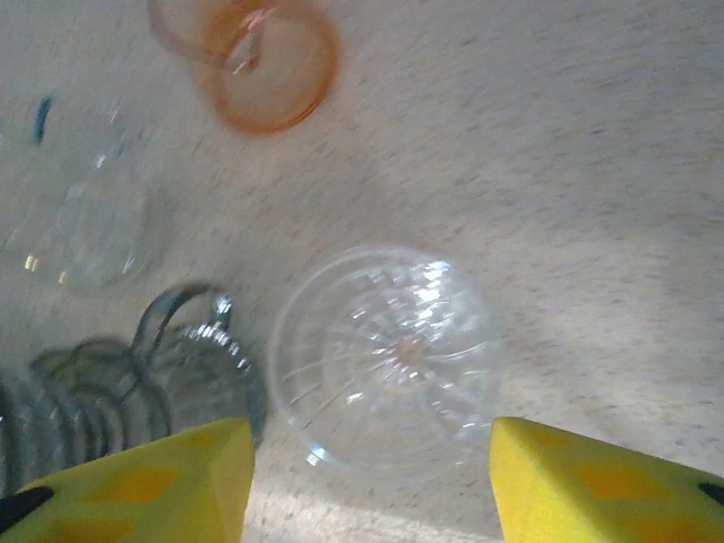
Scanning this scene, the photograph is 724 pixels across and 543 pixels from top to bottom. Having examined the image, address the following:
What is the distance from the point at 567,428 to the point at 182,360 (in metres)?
0.220

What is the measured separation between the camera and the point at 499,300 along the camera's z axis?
0.872ft

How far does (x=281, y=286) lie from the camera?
30.1cm

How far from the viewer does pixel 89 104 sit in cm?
36.5

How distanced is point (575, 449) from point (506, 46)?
0.283m

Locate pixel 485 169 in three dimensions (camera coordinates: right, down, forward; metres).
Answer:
(0.077, -0.067, 0.278)

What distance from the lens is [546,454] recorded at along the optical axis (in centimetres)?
7.2

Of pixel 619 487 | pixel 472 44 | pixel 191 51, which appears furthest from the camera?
pixel 191 51

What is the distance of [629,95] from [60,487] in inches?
12.49

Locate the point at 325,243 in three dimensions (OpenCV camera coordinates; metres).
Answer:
(-0.026, -0.022, 0.298)

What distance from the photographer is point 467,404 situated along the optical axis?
0.262m

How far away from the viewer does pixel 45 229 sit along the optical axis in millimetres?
359

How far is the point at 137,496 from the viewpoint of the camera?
68 millimetres

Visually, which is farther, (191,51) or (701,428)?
(191,51)

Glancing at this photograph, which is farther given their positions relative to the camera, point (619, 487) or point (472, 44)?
point (472, 44)

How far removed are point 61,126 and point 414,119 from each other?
0.299 meters

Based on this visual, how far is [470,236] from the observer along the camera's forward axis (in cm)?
27.5
